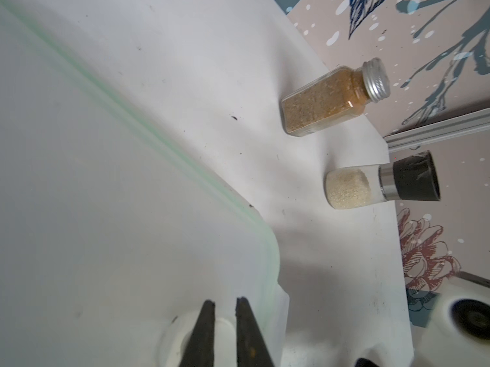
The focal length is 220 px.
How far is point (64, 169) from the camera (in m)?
0.133
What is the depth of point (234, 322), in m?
0.196
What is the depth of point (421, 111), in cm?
64.8
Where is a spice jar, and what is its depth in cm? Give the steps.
Pixel: (333, 98)
Opposite edges: (325, 74), (343, 121)
Span in pixels = sqrt((343 - 325)^2 + (121 - 74)^2) = 50 px
Actual span ≈ 5.6 cm
Depth = focal length * actual span / span in pixels = 220 * 5.6 / 50 = 24.6 cm
